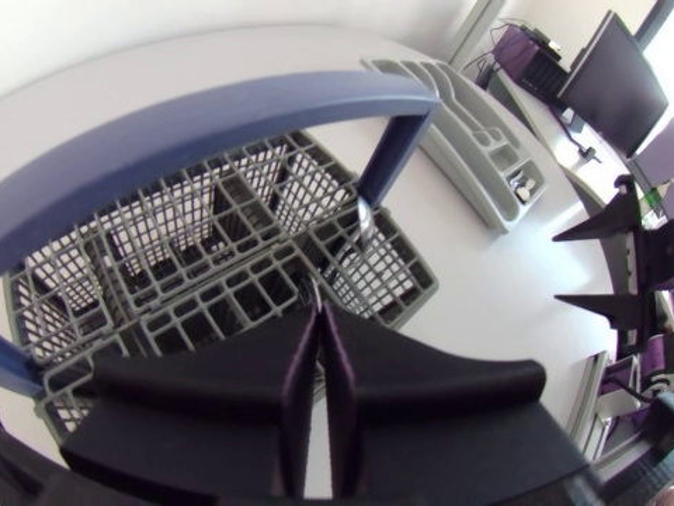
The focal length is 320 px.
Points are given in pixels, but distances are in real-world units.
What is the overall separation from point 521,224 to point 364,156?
30.1 cm

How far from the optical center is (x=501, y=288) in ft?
1.259

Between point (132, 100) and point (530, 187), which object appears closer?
point (132, 100)

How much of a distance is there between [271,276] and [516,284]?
0.375 m

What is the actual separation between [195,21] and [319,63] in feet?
0.832

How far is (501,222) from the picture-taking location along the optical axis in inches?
15.63

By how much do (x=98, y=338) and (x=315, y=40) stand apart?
659mm

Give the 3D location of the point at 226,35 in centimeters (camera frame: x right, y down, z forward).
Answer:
(-20.1, -39.9, 46.3)

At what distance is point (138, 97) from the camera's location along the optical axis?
1.064 ft

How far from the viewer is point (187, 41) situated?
419 mm

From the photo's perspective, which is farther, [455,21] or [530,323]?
[455,21]

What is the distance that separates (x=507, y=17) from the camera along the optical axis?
1.237m

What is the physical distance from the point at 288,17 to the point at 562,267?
75.9 cm

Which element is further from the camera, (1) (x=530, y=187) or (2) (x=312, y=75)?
(1) (x=530, y=187)

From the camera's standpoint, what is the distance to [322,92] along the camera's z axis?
0.258 feet

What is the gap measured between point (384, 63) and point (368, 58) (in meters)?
0.038

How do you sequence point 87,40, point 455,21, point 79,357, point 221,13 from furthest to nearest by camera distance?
point 455,21 → point 221,13 → point 87,40 → point 79,357

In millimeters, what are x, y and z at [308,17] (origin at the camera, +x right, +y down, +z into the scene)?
(-61, -549, 597)

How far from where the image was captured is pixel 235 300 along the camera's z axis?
0.142 metres

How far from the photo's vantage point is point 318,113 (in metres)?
0.077

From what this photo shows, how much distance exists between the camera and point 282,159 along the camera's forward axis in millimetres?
196

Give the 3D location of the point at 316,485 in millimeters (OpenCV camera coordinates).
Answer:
(-13, 188, 207)

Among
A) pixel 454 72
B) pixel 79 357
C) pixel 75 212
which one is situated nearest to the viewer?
pixel 75 212
